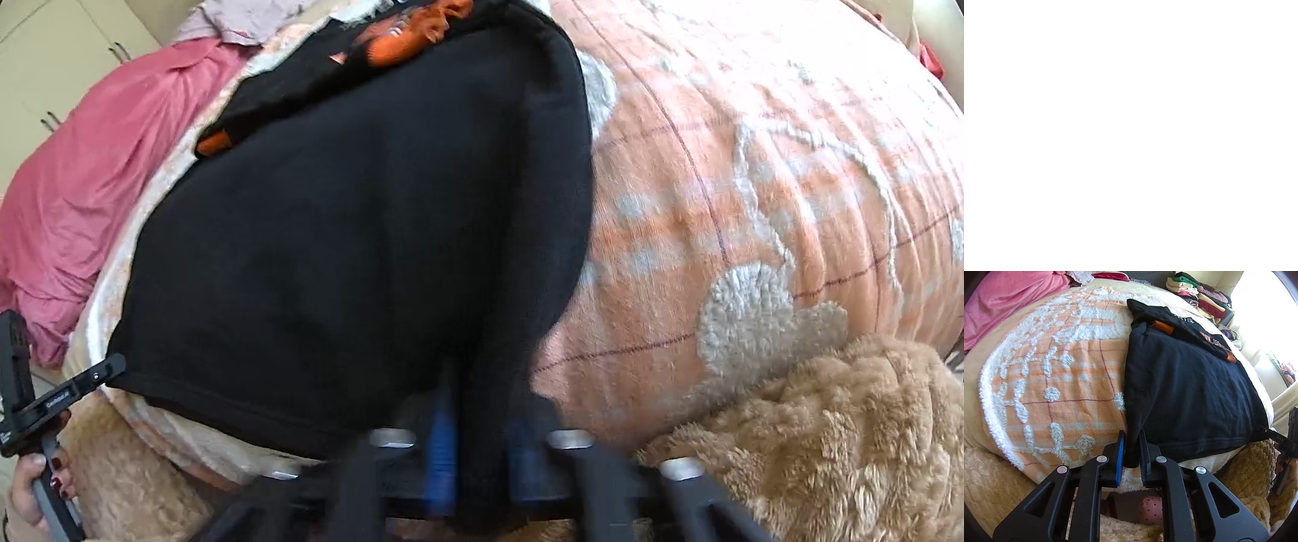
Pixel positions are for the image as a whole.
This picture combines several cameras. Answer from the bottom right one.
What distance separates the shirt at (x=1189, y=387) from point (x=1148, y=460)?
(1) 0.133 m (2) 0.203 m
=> (1)
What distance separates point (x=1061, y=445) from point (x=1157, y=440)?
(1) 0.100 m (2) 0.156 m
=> (1)
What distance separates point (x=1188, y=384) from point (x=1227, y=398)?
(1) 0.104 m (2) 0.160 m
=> (1)
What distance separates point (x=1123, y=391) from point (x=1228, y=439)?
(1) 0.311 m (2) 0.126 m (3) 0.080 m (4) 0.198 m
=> (4)
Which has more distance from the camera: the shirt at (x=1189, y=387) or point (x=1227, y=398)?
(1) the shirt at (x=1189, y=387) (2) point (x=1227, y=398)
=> (2)
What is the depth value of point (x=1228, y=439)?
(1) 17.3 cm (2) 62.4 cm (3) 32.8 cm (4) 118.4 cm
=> (1)
